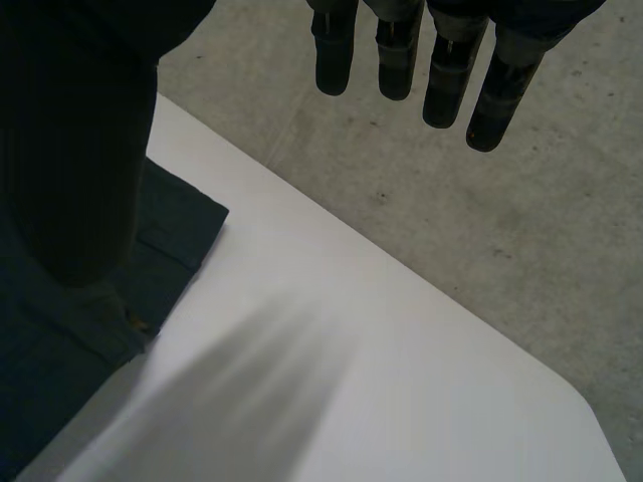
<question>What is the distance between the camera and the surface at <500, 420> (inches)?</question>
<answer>17</answer>
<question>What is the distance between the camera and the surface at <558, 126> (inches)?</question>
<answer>22</answer>
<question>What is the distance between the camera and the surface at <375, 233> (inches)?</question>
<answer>27</answer>
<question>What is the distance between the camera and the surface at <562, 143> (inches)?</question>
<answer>22</answer>
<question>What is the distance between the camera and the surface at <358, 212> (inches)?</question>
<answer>27</answer>
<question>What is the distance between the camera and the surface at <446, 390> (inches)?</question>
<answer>17</answer>
